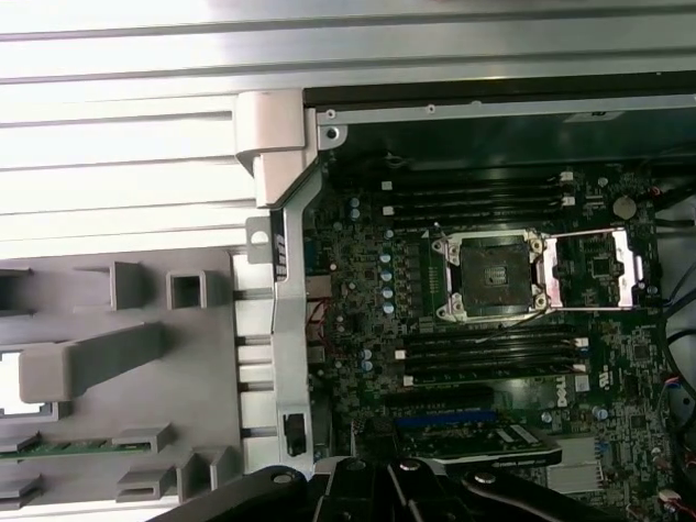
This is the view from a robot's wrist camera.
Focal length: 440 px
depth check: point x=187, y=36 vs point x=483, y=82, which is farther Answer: point x=187, y=36
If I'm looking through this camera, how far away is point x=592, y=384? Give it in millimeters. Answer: 364
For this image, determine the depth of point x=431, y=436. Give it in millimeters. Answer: 322
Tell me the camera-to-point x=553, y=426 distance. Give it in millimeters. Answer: 361
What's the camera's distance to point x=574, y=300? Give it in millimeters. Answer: 366
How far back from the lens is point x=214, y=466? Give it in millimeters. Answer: 330
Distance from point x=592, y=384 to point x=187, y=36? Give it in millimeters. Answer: 463
